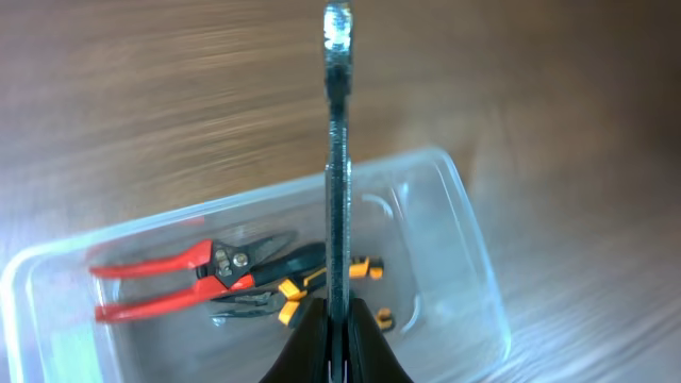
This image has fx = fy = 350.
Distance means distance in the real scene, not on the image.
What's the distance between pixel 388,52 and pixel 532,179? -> about 238 mm
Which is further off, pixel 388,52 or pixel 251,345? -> pixel 388,52
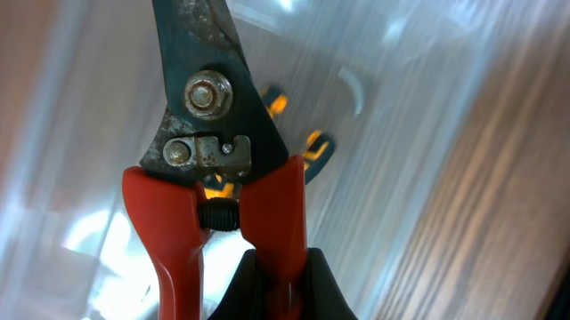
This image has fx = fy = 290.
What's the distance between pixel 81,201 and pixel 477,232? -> about 335 mm
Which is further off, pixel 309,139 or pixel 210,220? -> pixel 309,139
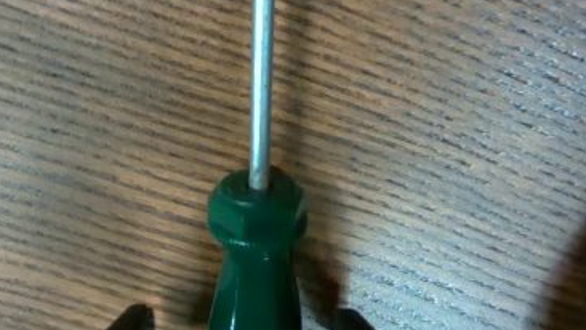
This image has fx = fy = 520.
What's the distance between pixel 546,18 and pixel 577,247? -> about 43 mm
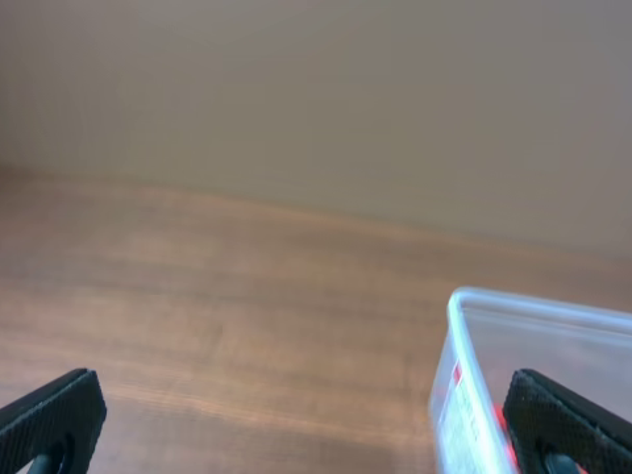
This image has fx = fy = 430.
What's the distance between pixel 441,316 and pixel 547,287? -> about 177 mm
